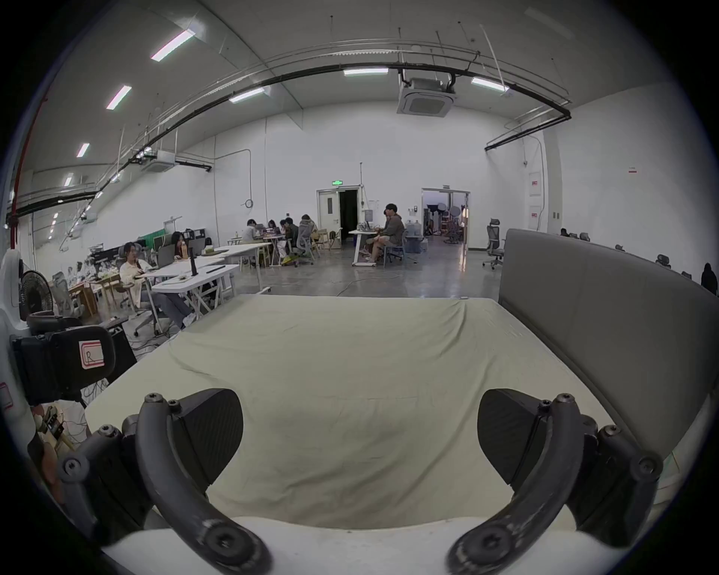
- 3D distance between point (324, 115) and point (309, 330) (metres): 7.89
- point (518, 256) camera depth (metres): 1.04
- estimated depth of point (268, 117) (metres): 5.82
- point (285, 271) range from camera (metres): 4.46
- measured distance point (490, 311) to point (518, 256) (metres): 0.38
